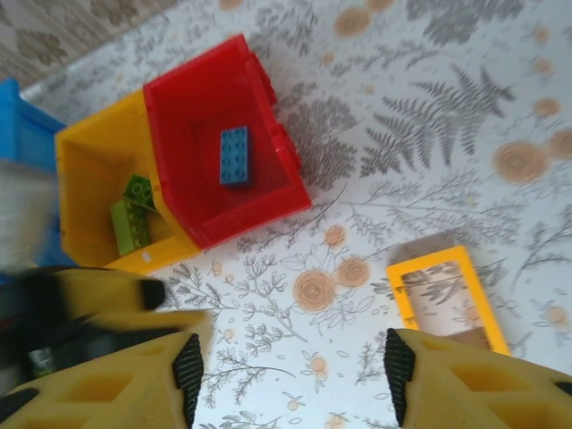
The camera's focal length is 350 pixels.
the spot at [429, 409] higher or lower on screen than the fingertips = lower
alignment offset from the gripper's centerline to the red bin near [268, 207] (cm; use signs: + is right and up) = [-1.8, -6.0]
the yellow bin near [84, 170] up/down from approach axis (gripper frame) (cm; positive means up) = -4.9
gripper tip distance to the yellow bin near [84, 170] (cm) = 39.0
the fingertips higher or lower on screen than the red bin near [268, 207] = lower
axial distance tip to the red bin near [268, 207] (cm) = 22.8
